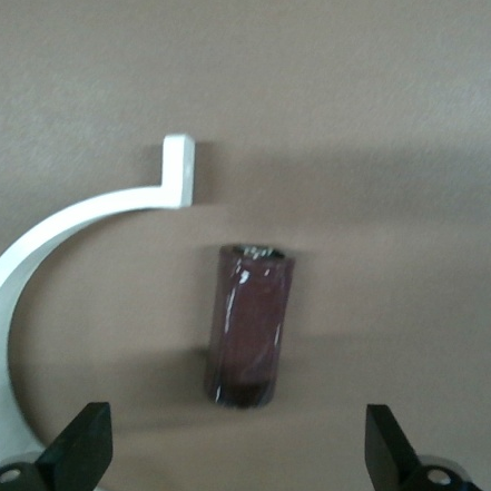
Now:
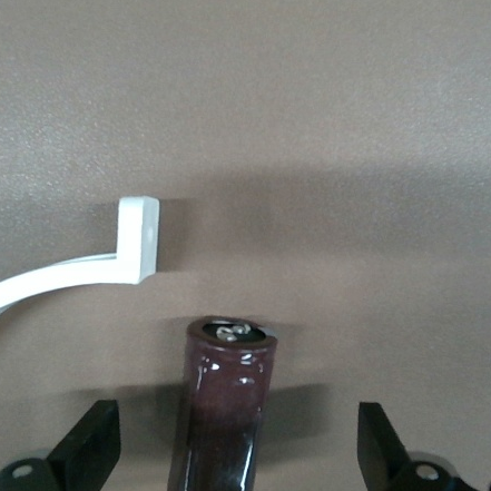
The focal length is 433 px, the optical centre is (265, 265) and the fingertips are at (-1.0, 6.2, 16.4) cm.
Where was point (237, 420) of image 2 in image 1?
[262, 324]
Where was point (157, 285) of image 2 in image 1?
[193, 217]
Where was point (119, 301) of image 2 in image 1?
[161, 230]
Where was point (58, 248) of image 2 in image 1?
[110, 184]
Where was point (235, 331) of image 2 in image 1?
[259, 252]
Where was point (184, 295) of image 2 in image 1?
[216, 226]
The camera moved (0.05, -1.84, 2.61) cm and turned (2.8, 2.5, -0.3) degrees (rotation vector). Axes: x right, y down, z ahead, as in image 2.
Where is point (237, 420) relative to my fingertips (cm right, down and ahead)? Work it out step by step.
Same point in image 1: (262, 324)
Lens distortion: small
With the camera's turn undone = (262, 324) rotated by (-2.8, -2.5, 0.3) degrees = (243, 346)
Parallax in y = 346 - 420 = -74 px
Pixels from centre = 346 - 265 = 81 px
Depth = (focal length * move down - pixels from centre * move ahead) / parallax = (433 * (-1.84) - 81 * 2.61) / (-74) = (-796.72 - 211.41) / (-74) = -1008.13 / (-74) = 13.6 cm
Right of the camera = (x - centre x) * depth / focal length = (237 - 265) * 13.6 / 433 = -0.9 cm
Down from the camera = (y - centre y) * depth / focal length = (420 - 265) * 13.6 / 433 = 4.9 cm
Offset = (right, down, depth) - fingertips = (-0.9, 4.9, 13.6) - (-1.0, 6.2, 16.4) = (0.1, -1.3, -2.8) cm
Is that point where the fingertips would close? maybe
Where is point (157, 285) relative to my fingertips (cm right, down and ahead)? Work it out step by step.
Same point in image 1: (193, 217)
Lens distortion: small
With the camera's turn undone = (193, 217) rotated by (-2.8, -2.5, 0.3) degrees = (174, 238)
Parallax in y = 238 - 285 = -47 px
Pixels from centre = 238 - 265 = -27 px
Depth = (focal length * move down - pixels from centre * move ahead) / parallax = (433 * (-1.84) - (-27) * 2.61) / (-47) = (-796.72 - (-70.47)) / (-47) = -726.25 / (-47) = 15.5 cm
Right of the camera = (x - centre x) * depth / focal length = (157 - 265) * 15.5 / 433 = -3.9 cm
Down from the camera = (y - centre y) * depth / focal length = (285 - 265) * 15.5 / 433 = 0.7 cm
Offset = (right, down, depth) - fingertips = (-3.9, 0.7, 15.5) - (-1.0, 6.2, 16.4) = (-2.9, -5.5, -0.9) cm
Is that point where the fingertips would close? no
